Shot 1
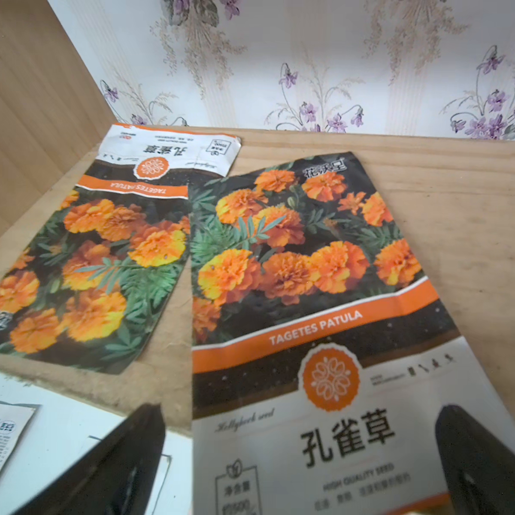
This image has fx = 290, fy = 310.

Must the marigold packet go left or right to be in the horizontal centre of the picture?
right
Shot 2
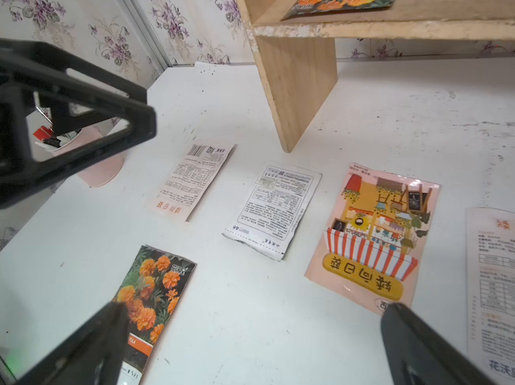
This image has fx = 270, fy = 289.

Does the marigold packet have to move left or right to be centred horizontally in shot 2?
left
